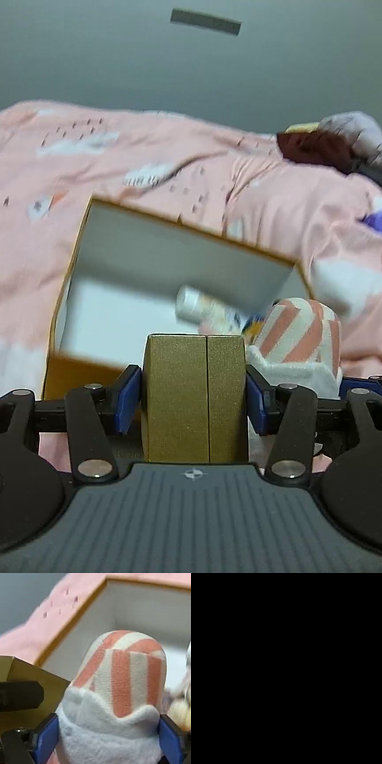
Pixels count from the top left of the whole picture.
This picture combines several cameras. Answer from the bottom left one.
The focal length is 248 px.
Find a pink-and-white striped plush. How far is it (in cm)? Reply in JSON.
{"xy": [117, 702], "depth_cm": 12.3}
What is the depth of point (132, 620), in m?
0.45
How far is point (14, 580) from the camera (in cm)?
156.5
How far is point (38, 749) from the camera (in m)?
0.09
